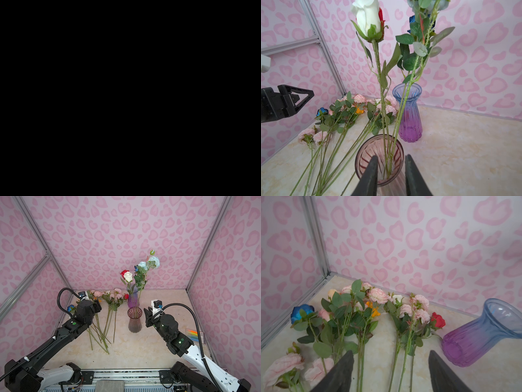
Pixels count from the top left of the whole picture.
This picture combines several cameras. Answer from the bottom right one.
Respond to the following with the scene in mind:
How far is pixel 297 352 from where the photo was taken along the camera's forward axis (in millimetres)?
295

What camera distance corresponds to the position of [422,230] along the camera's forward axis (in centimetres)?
39.4

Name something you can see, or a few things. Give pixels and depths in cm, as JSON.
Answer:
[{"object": "orange bloom", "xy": [375, 313], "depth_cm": 41.1}, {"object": "small red rose", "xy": [438, 320], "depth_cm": 43.5}]

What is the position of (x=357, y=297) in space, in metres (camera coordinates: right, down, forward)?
(-0.126, 0.012, 0.398)

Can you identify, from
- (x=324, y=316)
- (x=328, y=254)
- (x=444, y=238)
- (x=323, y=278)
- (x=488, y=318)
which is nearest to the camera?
(x=488, y=318)

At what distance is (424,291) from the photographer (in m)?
0.555

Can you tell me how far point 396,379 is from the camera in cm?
31.8

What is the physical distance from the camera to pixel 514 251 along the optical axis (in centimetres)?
38.1

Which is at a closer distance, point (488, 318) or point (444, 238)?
point (488, 318)

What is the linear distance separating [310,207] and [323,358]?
0.472 meters

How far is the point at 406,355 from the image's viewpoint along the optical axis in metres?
0.342

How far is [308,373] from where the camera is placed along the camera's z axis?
0.253 m

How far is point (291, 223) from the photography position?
369 mm

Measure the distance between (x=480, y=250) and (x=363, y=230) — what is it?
17.48 inches

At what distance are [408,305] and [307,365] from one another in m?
0.360

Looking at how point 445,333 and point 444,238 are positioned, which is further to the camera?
point 445,333

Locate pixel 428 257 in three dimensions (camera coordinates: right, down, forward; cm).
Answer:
(14.9, -14.0, 44.8)

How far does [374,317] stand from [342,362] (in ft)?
1.140
